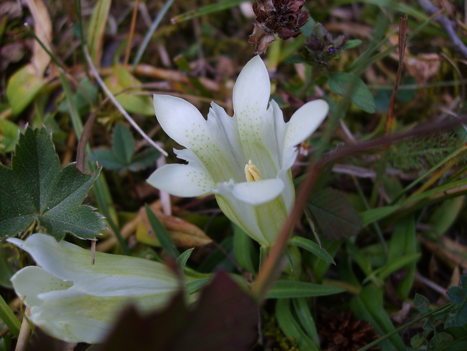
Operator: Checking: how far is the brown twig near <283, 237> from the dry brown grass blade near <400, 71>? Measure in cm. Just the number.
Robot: 5.7
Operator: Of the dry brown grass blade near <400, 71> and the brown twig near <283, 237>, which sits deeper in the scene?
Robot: dry brown grass blade
